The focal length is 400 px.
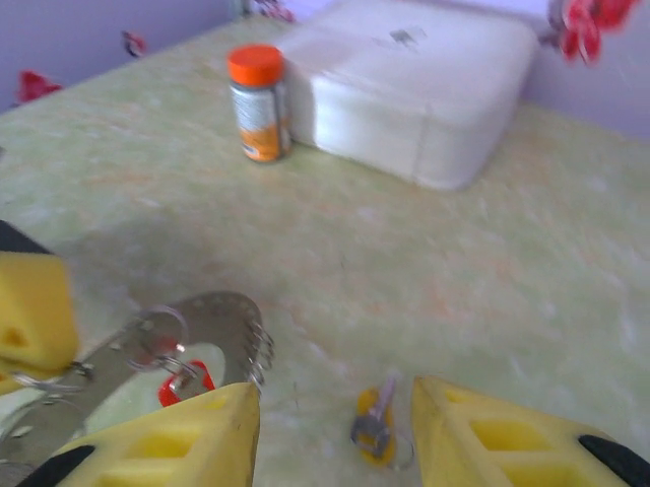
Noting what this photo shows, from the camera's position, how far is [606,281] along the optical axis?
1.080 ft

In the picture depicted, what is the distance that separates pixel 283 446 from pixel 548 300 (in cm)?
23.2

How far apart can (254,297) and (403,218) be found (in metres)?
0.159

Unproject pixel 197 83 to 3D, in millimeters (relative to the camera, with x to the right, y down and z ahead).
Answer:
(-185, -228, 559)

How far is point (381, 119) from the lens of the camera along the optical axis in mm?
377

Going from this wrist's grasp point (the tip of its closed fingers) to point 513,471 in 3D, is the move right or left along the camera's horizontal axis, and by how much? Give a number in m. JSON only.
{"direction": "right", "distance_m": 0.026}

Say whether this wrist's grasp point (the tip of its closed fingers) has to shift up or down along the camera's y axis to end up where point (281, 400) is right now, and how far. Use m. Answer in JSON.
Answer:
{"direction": "down", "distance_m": 0.069}

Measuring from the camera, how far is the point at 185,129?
48.3 centimetres

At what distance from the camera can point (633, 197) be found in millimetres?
397

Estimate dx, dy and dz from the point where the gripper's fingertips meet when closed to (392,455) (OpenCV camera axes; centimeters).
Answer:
(3.8, 9.4, 15.0)

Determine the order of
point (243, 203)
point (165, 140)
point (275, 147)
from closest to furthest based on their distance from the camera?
point (243, 203) → point (275, 147) → point (165, 140)

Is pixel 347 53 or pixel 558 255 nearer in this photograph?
pixel 558 255

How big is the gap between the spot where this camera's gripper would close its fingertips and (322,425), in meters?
0.182

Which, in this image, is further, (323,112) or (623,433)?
(323,112)

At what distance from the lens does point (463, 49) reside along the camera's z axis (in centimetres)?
41.0

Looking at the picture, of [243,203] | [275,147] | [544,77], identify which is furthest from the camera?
[544,77]

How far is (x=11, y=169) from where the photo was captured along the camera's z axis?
1.421ft

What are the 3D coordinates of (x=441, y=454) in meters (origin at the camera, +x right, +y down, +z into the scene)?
(0.021, 0.038, 0.072)

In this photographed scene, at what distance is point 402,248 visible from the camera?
35.5 centimetres

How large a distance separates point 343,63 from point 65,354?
36.3 cm

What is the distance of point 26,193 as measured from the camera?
16.03 inches

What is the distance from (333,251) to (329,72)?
0.178 meters

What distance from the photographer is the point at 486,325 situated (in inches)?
11.94

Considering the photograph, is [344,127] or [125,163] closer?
[344,127]

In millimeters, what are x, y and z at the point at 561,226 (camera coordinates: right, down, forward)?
(220, -16, 370)

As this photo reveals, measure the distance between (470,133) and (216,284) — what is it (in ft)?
0.850

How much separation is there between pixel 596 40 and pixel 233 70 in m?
0.419
